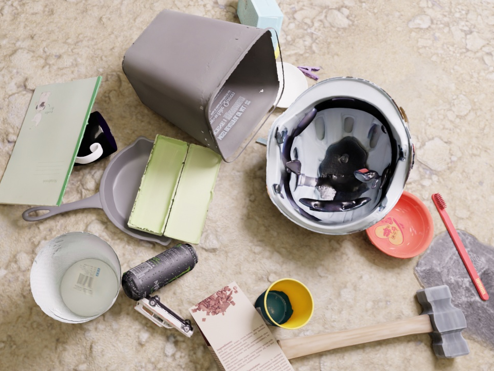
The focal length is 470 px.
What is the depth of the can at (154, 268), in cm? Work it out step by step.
Opposite edges: (123, 291), (196, 252)
Physical span ≈ 14.1 cm
Apparent span = √((196 - 123)² + (291 - 252)²) = 83 px
Distance from the camera = focal length · physical span / apparent span = 470 · 14.1 / 83 = 79.8 cm
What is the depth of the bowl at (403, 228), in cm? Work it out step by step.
Opposite edges: (423, 203), (378, 249)
Physical span ≈ 12.0 cm
Apparent span = √((423 - 378)² + (249 - 203)²) = 64 px
Distance from the camera = focal length · physical span / apparent span = 470 · 12.0 / 64 = 88.1 cm
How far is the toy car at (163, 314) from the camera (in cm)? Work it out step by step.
Opposite edges: (141, 299), (191, 336)
Physical span ≈ 10.8 cm
Apparent span = √((191 - 141)² + (336 - 299)²) = 62 px
Distance from the camera = focal length · physical span / apparent span = 470 · 10.8 / 62 = 81.9 cm
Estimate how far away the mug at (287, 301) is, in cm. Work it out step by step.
Opposite edges: (254, 305), (313, 305)
Physical span ≈ 9.9 cm
Apparent span = 313 - 254 = 59 px
Distance from the camera = focal length · physical span / apparent span = 470 · 9.9 / 59 = 78.9 cm
